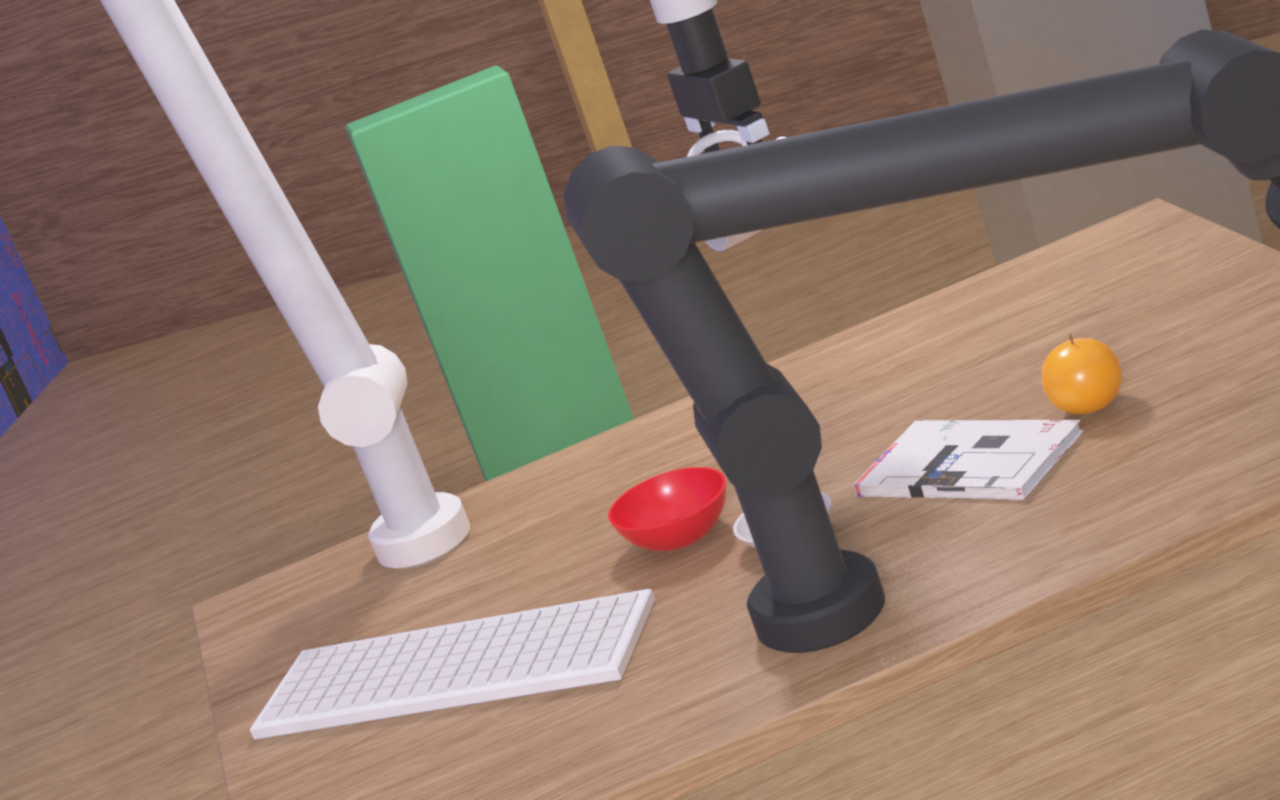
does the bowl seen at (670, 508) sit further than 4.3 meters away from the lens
nope

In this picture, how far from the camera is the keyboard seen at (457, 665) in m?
about 1.97 meters

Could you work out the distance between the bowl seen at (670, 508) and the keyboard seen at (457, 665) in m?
about 0.28 meters

